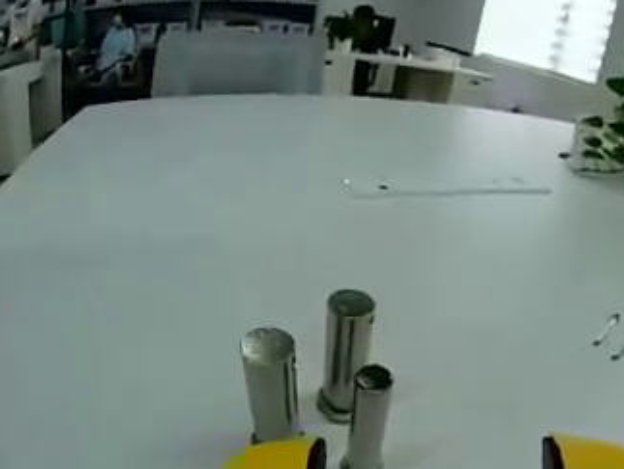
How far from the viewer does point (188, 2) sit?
414.0cm

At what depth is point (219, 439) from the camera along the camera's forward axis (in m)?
0.170

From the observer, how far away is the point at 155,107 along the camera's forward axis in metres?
0.772

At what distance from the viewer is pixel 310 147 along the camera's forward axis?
1.846 feet

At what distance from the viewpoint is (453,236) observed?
14.01 inches

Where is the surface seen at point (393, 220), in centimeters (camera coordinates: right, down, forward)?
(7.5, -1.3, 37.6)

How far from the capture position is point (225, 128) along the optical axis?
0.633 meters

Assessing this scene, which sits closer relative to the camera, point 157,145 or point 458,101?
point 157,145

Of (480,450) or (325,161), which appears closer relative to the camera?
(480,450)

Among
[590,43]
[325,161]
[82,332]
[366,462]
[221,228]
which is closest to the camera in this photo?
[366,462]

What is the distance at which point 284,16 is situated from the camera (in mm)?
4446

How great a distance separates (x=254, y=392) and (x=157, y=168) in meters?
0.388

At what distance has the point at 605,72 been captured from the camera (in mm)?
2183

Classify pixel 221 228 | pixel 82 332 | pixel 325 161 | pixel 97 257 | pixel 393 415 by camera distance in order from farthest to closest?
pixel 325 161 → pixel 221 228 → pixel 97 257 → pixel 82 332 → pixel 393 415

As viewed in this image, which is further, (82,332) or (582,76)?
(582,76)

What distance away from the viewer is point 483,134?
0.770m

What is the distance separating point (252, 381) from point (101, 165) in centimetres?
44.6

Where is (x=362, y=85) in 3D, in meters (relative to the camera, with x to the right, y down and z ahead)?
(0.397, -1.341, 3.519)

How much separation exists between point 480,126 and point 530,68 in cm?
280.5

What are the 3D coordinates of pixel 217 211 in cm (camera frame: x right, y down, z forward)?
(-8.8, -2.2, 37.2)

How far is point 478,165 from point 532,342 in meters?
0.387

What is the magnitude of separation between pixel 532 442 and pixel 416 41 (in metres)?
5.390

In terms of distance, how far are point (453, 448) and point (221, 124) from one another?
603 millimetres
